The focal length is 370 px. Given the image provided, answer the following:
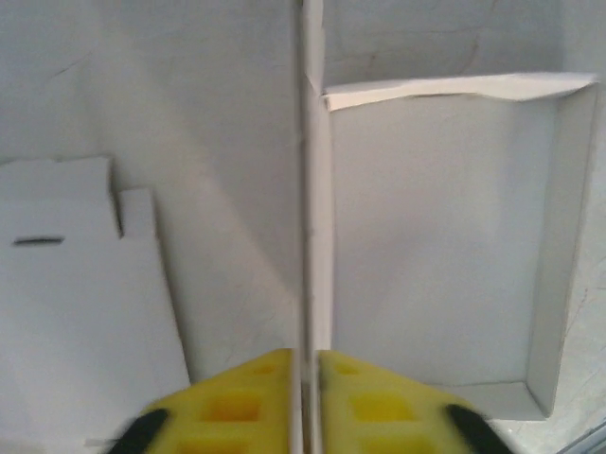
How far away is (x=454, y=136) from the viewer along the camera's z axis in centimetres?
21.6

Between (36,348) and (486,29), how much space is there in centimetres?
39.1

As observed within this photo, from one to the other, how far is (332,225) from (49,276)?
0.706 ft

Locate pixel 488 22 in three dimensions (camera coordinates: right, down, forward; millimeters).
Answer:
(101, -110, 196)

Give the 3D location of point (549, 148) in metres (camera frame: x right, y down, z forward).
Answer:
(0.144, -0.046, 0.212)

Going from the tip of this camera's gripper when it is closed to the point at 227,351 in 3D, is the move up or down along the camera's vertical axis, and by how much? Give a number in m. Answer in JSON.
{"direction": "down", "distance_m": 0.064}

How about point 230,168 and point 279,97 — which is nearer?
point 279,97

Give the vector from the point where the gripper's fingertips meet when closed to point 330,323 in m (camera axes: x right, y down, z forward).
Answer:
(0.021, 0.030, 0.164)

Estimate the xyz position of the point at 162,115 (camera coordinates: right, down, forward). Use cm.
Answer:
(-8.9, -7.3, 24.2)

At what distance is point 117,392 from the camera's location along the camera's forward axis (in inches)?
12.07

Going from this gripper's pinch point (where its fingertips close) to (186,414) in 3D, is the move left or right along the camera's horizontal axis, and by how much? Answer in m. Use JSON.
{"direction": "left", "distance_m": 0.021}

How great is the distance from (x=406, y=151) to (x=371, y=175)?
0.025 metres

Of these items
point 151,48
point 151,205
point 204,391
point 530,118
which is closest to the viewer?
point 204,391

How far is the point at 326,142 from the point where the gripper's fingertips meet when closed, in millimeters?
158

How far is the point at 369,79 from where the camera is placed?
215mm

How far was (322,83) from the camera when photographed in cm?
21.9

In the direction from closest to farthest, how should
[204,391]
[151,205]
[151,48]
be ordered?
[204,391] < [151,48] < [151,205]

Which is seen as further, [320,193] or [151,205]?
[151,205]

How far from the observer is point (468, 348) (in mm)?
259

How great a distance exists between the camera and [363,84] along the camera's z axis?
0.697 feet

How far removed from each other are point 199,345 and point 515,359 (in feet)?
0.778

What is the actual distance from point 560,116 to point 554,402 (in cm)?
20.2

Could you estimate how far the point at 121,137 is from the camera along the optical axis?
9.89 inches

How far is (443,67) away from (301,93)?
0.267ft

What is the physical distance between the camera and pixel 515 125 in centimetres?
21.0

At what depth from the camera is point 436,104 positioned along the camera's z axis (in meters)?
0.212

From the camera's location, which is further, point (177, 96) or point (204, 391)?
point (177, 96)
